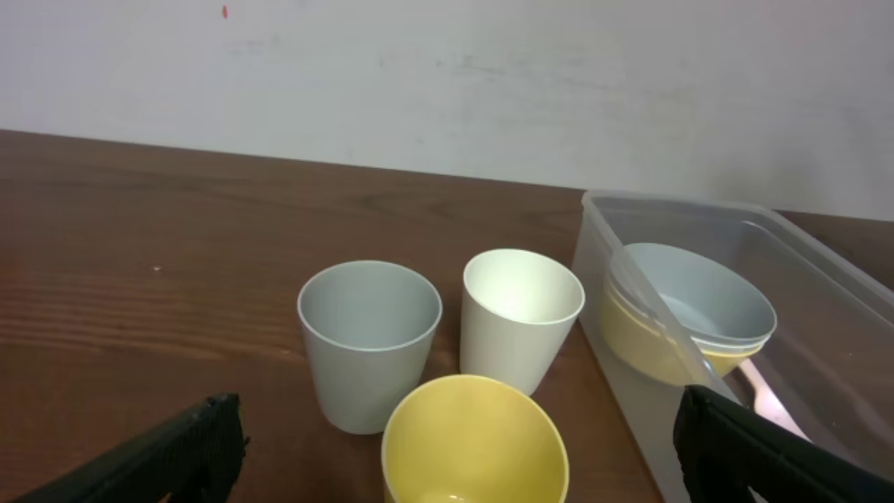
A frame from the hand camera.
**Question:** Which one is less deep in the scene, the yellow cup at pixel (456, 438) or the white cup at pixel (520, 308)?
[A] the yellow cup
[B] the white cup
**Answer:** [A] the yellow cup

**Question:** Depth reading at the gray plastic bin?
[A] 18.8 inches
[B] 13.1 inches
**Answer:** [B] 13.1 inches

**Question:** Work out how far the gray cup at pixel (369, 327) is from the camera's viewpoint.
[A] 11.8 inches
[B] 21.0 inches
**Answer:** [A] 11.8 inches

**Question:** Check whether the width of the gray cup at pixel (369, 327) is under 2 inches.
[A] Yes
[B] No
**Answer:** [B] No

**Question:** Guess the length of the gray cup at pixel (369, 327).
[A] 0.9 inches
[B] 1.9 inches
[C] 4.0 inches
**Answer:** [C] 4.0 inches

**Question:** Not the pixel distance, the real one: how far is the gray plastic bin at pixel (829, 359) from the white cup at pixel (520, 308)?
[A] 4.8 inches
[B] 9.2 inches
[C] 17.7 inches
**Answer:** [B] 9.2 inches

